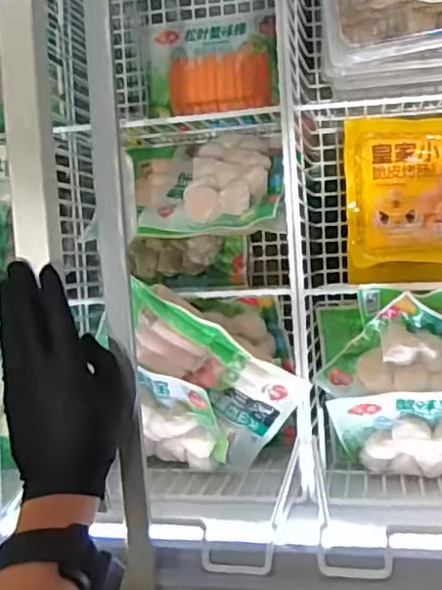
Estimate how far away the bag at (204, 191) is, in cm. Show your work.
Edge pixels: (129, 191), (282, 181)
Real span ≈ 18.0 cm
Span in pixels = √((282 - 129)² + (191 - 181)²) = 153 px
Focal length ≈ 610 px
Depth = focal length × real span / span in pixels = 610 × 18.0 / 153 = 71.8 cm
